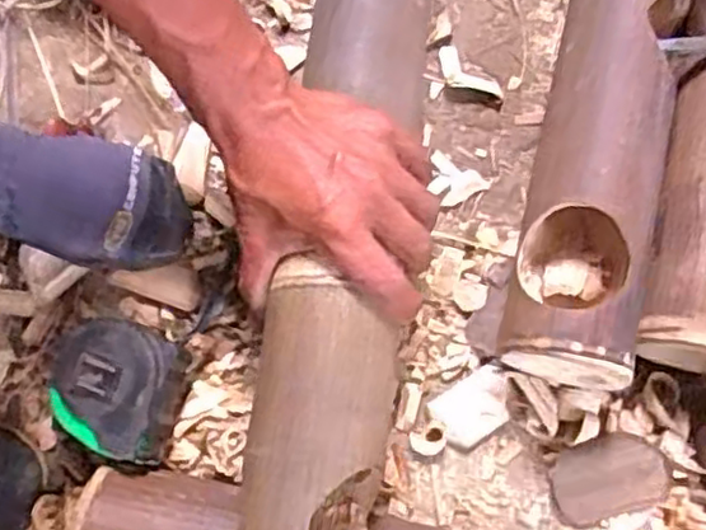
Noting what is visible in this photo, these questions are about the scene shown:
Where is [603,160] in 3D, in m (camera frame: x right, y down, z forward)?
(0.153, -0.064, 0.489)

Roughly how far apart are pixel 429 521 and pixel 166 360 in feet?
0.634

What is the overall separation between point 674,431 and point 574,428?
61 mm

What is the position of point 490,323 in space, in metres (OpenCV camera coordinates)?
(0.090, 0.037, 0.535)

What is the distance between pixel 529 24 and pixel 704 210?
0.203m

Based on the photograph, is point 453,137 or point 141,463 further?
point 453,137

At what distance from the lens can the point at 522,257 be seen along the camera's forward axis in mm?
516

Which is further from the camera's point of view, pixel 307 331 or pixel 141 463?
pixel 141 463

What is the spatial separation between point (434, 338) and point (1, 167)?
0.305m

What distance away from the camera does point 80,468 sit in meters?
0.538

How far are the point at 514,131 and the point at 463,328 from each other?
15.2cm

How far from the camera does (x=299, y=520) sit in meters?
0.420

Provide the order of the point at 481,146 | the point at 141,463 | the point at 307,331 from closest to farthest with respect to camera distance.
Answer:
the point at 307,331, the point at 141,463, the point at 481,146

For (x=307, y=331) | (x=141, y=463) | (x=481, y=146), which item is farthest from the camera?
(x=481, y=146)

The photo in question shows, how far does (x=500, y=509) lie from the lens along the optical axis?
0.523 meters

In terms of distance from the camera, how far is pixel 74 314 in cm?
56.1

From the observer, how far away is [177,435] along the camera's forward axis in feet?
1.757

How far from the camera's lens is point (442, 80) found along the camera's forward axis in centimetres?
59.1

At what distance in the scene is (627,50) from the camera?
0.507 meters

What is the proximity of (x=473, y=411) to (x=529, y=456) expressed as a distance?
46 millimetres

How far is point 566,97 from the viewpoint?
0.521 metres

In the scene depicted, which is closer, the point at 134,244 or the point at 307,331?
the point at 307,331

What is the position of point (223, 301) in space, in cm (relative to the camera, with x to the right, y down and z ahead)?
(-8.7, 2.4, 55.0)
